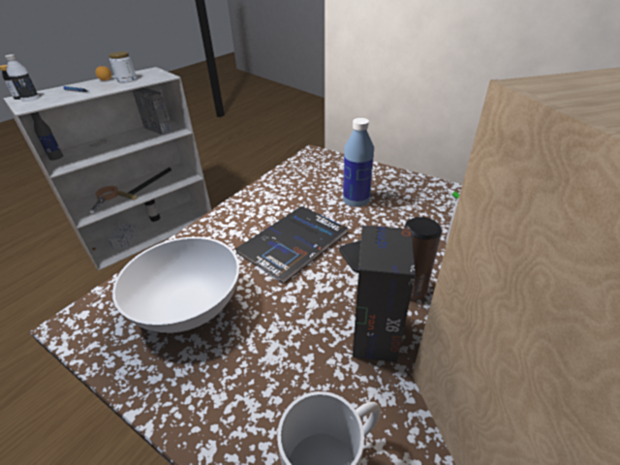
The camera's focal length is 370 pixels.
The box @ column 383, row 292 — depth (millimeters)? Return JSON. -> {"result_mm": 426}
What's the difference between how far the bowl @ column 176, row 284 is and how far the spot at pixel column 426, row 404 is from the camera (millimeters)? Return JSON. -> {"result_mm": 169}
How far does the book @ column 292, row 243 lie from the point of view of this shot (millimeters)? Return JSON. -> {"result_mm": 697}
